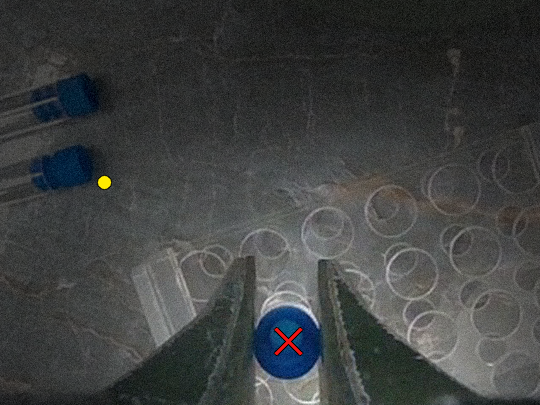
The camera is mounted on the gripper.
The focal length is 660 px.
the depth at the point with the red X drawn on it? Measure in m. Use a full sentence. Looking through the camera, the point with the red X drawn on it is about 0.126 meters away.
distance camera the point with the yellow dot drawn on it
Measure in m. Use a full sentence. Along the camera's viewing axis, the point with the yellow dot drawn on it is 0.223 meters out.
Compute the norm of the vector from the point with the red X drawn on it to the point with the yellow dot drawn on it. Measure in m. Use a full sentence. The actual distance between the point with the red X drawn on it and the point with the yellow dot drawn on it is close to 0.118 meters.
